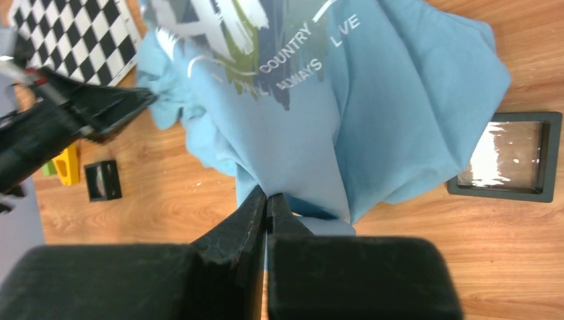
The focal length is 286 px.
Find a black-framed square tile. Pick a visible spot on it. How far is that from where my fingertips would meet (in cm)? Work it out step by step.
Where the fingertips would meet: at (267, 193), depth ≈ 14.9 cm
Black-framed square tile: at (512, 157), depth ≈ 23.1 cm
Ahead = object depth − fingertip depth = 23.1 − 14.9 = 8.2 cm
Right of the fingertips ≈ 19.7 cm
Down from the fingertips ≈ -1.9 cm
Distance = √(ahead² + right² + down²) = √(8.2² + 19.7² + (-1.9)²) = 21.4 cm
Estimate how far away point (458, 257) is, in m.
0.265
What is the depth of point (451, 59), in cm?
22.9
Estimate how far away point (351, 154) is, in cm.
26.6
